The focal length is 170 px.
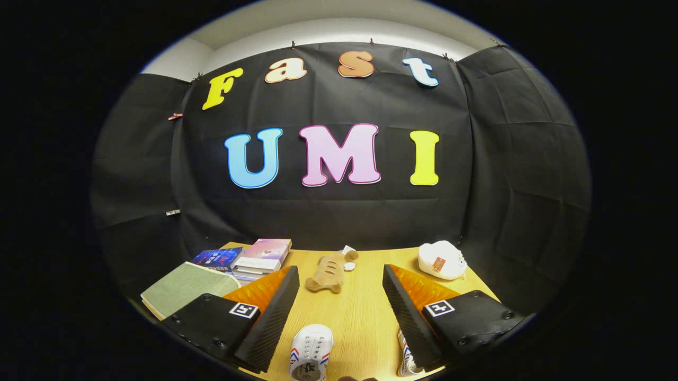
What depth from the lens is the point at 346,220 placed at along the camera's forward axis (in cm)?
80.9

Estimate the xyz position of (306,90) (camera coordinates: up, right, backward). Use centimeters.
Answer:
(61.3, -18.4, -70.3)

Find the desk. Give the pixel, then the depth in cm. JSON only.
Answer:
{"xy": [360, 312], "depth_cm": 36.4}

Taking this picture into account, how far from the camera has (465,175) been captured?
2.609ft

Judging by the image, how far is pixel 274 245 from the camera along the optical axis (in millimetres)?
625

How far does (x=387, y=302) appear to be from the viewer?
39.2cm

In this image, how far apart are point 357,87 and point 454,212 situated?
0.924m

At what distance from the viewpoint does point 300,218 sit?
2.640 ft

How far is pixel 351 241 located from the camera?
32.61 inches

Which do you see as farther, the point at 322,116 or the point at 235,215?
the point at 235,215

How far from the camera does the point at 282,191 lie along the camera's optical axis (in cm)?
78.7

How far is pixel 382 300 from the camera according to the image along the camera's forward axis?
15.91 inches

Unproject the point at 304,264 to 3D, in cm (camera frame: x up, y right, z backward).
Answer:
(-30.9, -15.8, -63.9)

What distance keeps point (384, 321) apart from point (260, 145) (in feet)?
3.047

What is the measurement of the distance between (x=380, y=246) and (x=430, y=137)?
0.692 metres

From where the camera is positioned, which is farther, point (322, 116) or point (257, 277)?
point (322, 116)

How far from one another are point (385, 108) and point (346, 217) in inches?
25.15

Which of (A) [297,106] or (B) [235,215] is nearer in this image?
(A) [297,106]
